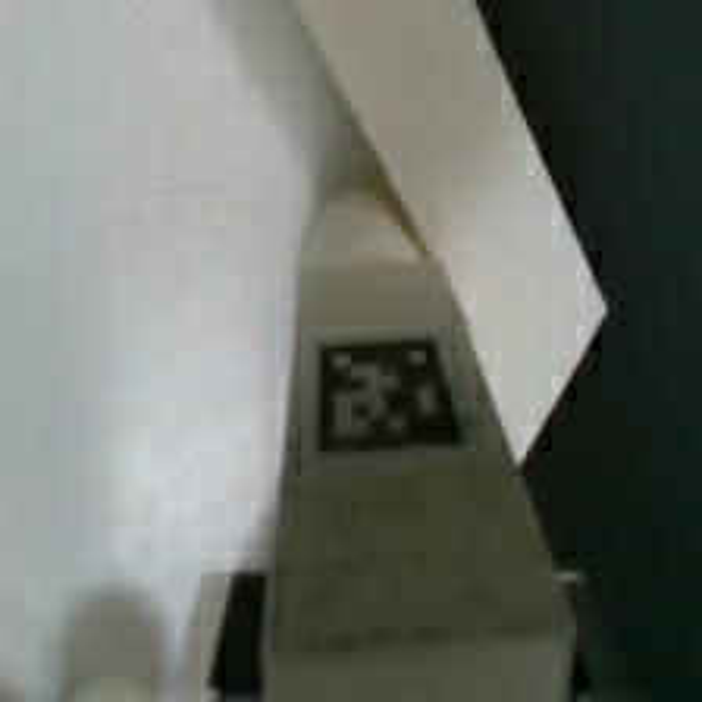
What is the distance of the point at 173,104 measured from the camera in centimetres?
12.3

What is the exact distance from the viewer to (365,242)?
11.3cm

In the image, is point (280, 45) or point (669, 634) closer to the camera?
point (280, 45)

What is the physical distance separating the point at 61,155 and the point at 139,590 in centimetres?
7.3

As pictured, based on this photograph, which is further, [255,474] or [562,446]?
[562,446]

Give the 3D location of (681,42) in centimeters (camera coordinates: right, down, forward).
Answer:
(9.8, -5.1, 14.9)

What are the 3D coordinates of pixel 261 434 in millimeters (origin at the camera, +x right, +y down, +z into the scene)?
(-28, 15, 146)

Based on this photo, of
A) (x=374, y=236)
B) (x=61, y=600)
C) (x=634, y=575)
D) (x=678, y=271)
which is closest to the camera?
(x=374, y=236)

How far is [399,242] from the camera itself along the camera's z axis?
11.6cm

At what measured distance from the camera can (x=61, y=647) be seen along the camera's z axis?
14.8 centimetres

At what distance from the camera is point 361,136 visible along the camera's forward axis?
0.133 m

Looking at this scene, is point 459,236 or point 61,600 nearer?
point 459,236

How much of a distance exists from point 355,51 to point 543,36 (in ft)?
0.215

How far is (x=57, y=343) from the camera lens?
0.130 m

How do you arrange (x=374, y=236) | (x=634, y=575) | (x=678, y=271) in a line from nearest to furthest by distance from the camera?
1. (x=374, y=236)
2. (x=678, y=271)
3. (x=634, y=575)

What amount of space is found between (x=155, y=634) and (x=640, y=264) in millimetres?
167

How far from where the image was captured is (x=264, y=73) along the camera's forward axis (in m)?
0.125

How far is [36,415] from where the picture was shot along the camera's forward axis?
0.133 meters

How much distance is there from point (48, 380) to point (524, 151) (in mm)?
126

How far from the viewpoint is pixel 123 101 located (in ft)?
0.397

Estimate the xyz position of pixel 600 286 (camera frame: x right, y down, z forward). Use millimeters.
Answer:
(78, -11, 160)

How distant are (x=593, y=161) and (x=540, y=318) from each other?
0.146 ft
